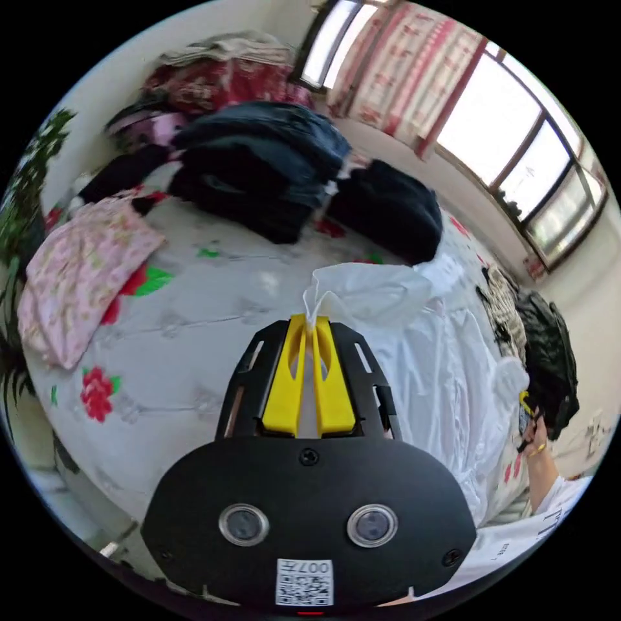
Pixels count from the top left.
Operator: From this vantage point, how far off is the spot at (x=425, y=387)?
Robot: approx. 12.0in
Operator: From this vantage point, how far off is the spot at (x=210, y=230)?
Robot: approx. 13.0in
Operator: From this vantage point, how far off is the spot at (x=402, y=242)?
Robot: approx. 15.9in
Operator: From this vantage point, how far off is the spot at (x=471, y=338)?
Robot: approx. 16.9in
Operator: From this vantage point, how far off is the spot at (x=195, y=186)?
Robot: approx. 12.3in
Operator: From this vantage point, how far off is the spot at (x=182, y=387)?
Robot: approx. 7.9in
